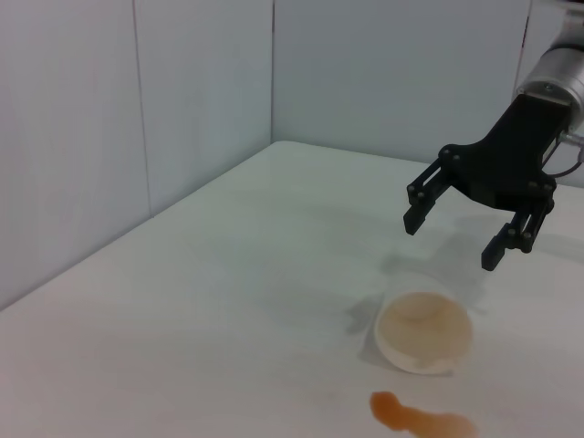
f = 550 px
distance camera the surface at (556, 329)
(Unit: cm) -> Maybe 51.2 cm.
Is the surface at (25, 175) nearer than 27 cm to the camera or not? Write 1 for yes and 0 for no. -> 0
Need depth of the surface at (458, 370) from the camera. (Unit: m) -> The camera is 0.450 m from the surface at (458, 370).
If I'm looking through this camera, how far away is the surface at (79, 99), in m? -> 0.522 m from the camera.
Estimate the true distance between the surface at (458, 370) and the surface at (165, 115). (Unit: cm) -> They're about 42.7 cm apart.
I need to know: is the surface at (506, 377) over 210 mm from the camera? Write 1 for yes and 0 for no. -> 1
